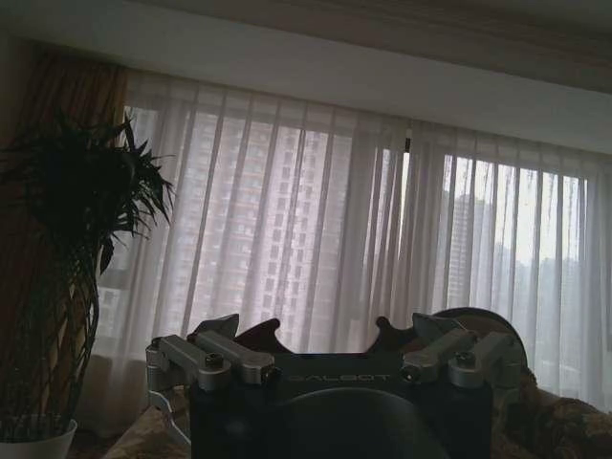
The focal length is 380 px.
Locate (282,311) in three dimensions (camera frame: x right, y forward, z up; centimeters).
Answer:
(-16.5, 242.1, -49.3)

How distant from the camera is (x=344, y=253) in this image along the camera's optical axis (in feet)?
8.29

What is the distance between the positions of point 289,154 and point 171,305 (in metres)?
1.24

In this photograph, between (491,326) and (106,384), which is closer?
(491,326)

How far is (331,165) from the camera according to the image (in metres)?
2.59

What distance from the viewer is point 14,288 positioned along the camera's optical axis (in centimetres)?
210.9

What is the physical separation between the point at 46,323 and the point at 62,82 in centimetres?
151.4

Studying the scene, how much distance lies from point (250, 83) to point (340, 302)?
1.51 metres

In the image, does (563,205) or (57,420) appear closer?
(57,420)

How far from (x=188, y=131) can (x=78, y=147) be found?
99.9cm

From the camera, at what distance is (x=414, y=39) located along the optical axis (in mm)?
1789

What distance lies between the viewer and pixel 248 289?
95.11 inches

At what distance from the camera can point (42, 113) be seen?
7.378 feet

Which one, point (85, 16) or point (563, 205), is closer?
point (85, 16)

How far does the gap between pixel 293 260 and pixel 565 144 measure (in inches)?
79.63

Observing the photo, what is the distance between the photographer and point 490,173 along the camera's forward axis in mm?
2752

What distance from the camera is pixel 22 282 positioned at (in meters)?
2.12

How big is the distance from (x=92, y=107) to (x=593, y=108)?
113.69 inches

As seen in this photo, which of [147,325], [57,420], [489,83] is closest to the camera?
[57,420]

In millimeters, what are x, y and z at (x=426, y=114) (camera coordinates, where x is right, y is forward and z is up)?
(766, 2433, 776)

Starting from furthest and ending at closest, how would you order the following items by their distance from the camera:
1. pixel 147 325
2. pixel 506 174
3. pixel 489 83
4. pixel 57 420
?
pixel 506 174
pixel 147 325
pixel 489 83
pixel 57 420

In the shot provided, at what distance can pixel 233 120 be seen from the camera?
254.6 centimetres

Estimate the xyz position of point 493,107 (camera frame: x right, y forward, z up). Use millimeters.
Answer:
(1087, 2201, 743)
